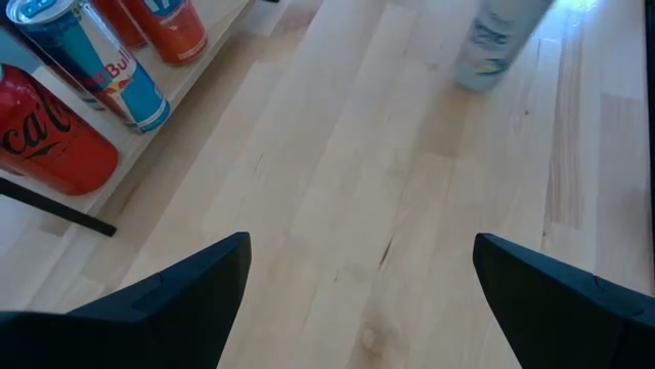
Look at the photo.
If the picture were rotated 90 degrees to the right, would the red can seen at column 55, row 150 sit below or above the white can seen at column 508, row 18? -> above
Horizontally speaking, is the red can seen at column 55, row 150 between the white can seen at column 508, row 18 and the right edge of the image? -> no
